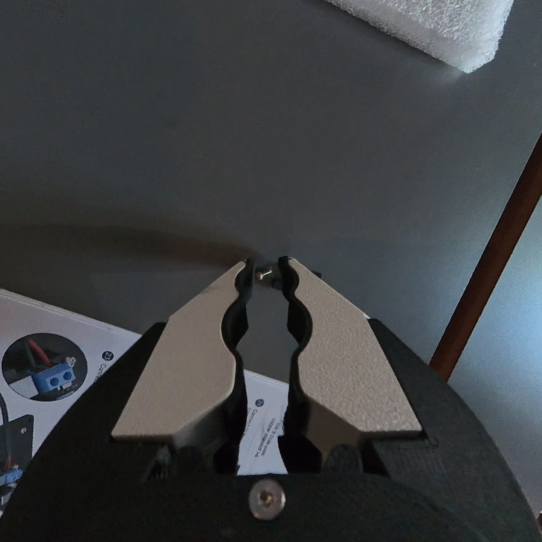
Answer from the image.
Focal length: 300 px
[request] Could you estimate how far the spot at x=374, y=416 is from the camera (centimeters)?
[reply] About 6.5 centimeters
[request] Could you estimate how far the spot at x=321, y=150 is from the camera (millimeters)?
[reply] About 155 millimeters
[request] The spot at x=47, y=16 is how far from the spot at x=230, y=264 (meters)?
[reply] About 0.119 meters
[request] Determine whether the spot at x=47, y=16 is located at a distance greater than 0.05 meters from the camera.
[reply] Yes
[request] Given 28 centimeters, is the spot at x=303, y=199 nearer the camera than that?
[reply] Yes
